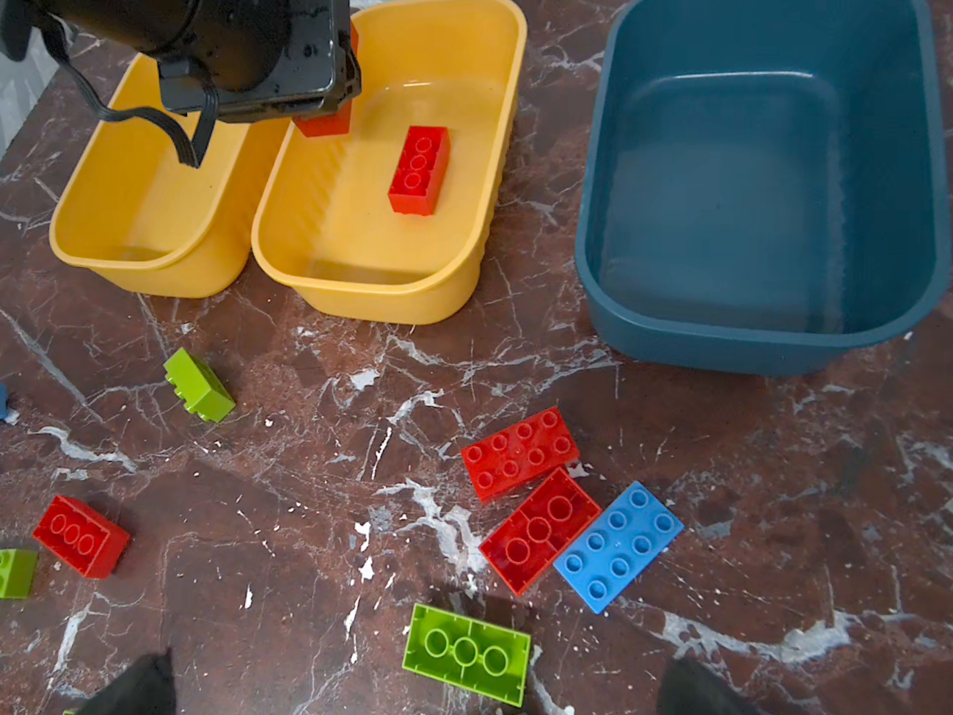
One person says the green brick at 459,650 is left of the blue brick at 635,528 in the camera view; another says right. Which word did the correct person use: left or right? left
A vertical partition drawn in the image halfway between the green brick at 459,650 and the blue brick at 635,528 splits the picture in two. Which part holds the blue brick at 635,528: left or right? right
Reading the picture upward from its lower edge, which comes last, the green brick at 459,650 or the blue brick at 635,528? the blue brick
